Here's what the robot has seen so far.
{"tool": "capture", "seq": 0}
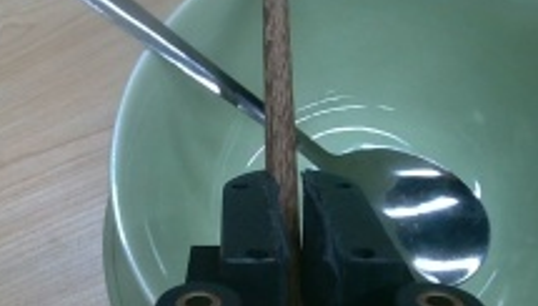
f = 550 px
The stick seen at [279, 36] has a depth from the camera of 11.8 cm.
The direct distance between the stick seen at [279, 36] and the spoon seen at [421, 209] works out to 6.4 cm.
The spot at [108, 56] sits 22.5 cm from the camera.
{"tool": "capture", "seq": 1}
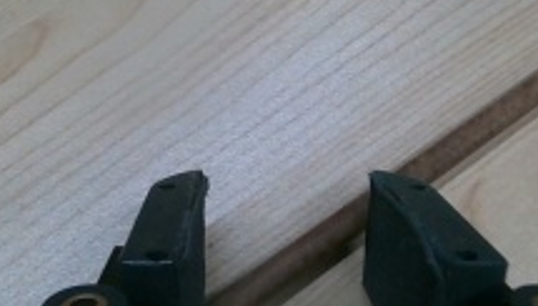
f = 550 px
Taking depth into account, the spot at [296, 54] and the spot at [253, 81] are 1.3 cm apart.
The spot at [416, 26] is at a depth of 13.8 cm.
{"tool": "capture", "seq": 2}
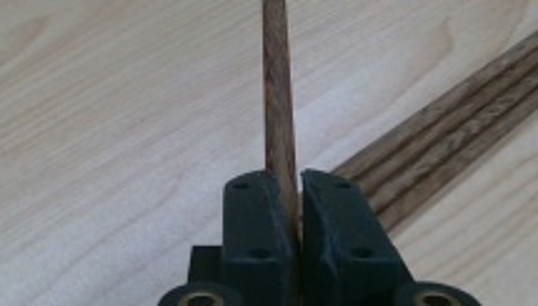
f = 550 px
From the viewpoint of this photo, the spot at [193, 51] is 21.2 cm away.
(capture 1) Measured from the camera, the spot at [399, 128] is 12.5 cm away.
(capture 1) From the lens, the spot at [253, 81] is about 12.8 cm away.
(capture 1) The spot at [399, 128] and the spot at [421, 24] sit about 3.0 cm from each other.
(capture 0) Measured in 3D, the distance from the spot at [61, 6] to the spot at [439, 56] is 16.4 cm.
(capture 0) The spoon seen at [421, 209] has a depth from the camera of 14.9 cm.
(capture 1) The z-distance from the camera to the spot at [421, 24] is 13.8 cm.
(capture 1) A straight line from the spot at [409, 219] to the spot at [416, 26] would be 7.2 cm long.
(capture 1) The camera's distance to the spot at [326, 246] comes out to 11.2 cm.
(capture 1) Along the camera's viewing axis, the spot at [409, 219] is 8.0 cm out.
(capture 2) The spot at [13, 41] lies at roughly 20.7 cm from the camera.
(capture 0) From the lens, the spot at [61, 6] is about 23.9 cm away.
